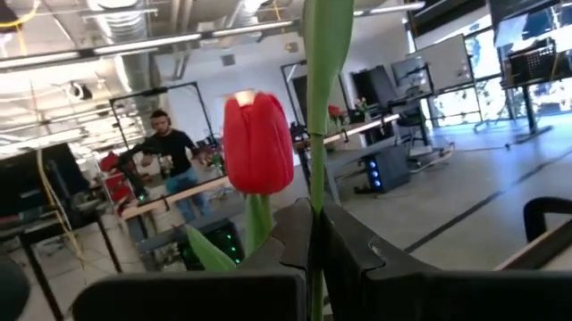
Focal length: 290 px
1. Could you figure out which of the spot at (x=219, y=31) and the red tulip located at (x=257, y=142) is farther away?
The spot at (x=219, y=31).
